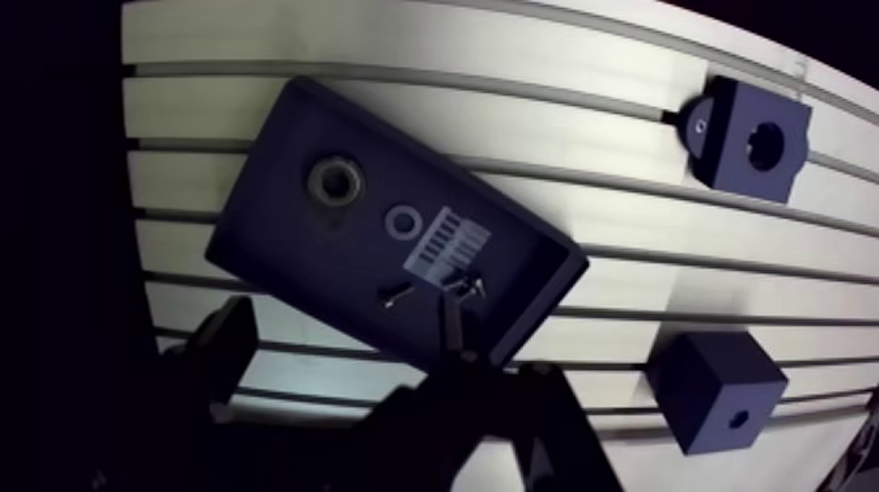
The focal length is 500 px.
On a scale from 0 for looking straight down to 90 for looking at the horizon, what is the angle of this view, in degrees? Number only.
25
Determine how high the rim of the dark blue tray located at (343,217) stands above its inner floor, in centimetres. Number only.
2.3
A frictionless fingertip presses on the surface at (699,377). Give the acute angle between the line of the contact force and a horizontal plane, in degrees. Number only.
5
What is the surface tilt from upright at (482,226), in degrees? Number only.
88
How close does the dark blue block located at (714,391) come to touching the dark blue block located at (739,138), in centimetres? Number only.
12.3
